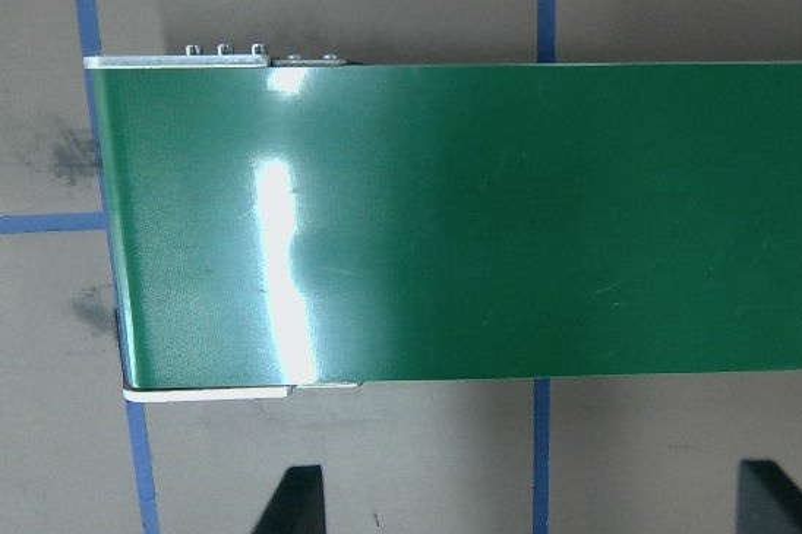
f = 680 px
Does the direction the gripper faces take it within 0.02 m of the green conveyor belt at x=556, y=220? No
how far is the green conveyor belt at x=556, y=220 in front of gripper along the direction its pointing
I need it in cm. 16.6 cm
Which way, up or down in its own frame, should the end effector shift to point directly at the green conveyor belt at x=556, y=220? Up
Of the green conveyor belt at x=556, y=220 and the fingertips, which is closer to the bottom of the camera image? The fingertips
